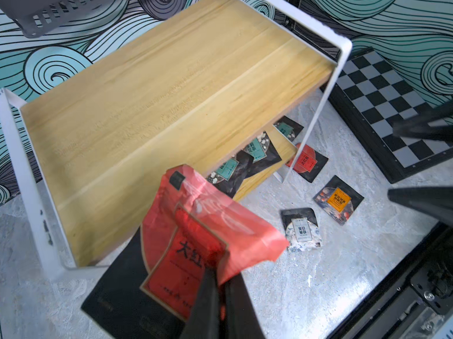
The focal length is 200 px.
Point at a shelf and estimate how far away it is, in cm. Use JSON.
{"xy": [173, 81], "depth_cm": 21.8}
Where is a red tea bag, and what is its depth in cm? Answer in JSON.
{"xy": [202, 225], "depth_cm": 9.5}
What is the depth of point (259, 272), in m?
0.434
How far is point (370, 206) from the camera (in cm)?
46.3
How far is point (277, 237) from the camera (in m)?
0.095
